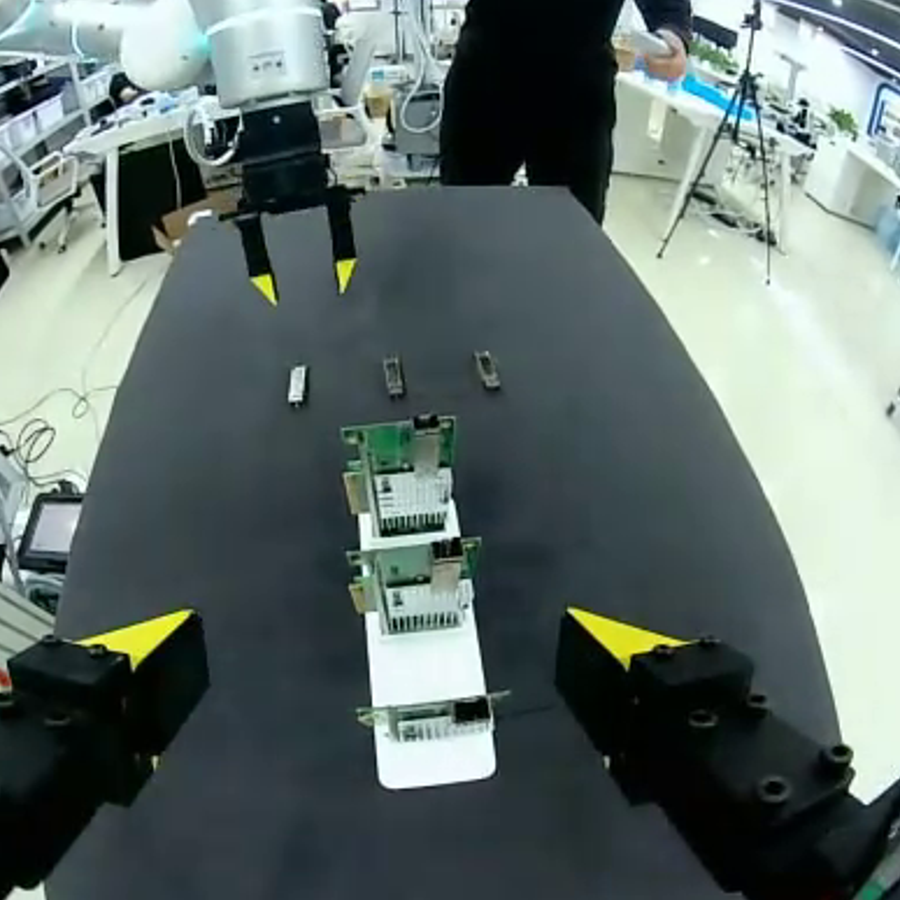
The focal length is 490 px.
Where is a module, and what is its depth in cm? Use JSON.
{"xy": [396, 480], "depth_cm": 31.4}
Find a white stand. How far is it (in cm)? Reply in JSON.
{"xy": [429, 666], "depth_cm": 32.7}
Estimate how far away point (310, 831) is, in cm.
25.7
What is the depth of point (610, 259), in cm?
61.9
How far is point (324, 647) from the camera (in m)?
0.341
